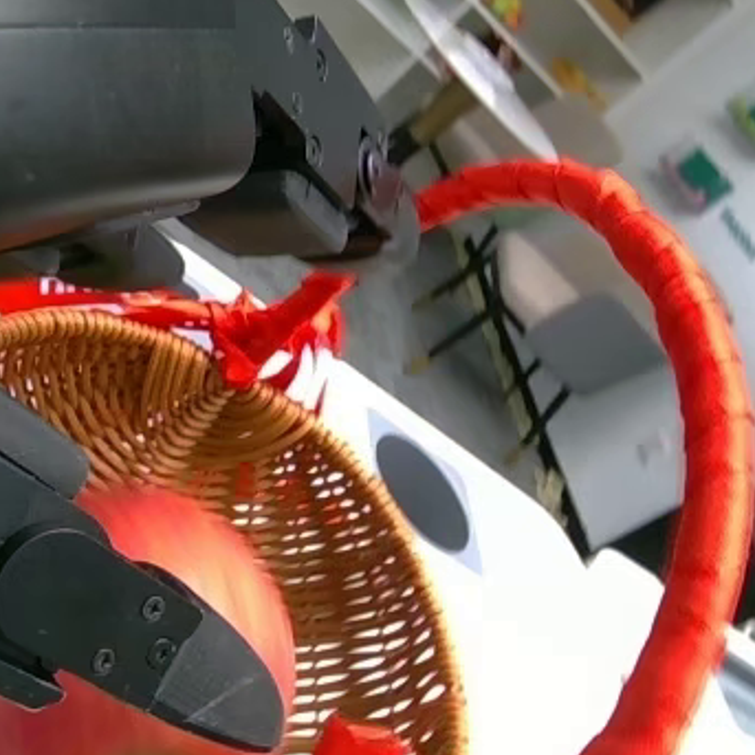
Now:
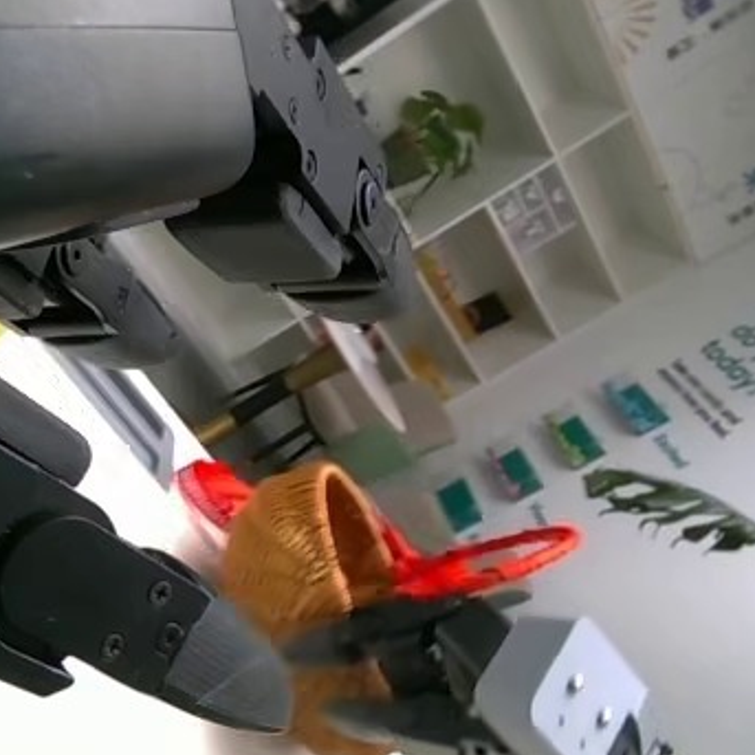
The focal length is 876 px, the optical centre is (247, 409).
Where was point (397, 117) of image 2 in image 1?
out of view
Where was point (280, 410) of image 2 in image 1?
[415, 164]
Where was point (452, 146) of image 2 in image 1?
out of view
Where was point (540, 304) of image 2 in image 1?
out of view
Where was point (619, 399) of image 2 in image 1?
out of view
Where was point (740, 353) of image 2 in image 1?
out of view
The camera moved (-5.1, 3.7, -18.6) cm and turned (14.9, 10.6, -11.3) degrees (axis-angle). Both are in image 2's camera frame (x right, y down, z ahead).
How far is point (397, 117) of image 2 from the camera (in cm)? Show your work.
Match in image 1: out of view, so can't triangulate
Depth: about 376.8 cm
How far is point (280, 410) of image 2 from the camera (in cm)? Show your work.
Match in image 1: (415, 164)
Lens distortion: small
Corrected for the turn = (415, 164) rotated by (-14.9, -10.6, 11.3) degrees = (269, 419)
Shift in x = 269 - 280 = -11 px
Pixels from centre = 269 - 247 = 22 px
Depth = (focal length * move right - pixels from centre * move ahead) / shift = (876 * (-5.1) - 22 * (-18.6)) / (-11) = (-4467.6 - (-409.2)) / (-11) = -4058.4 / (-11) = 368.9 cm
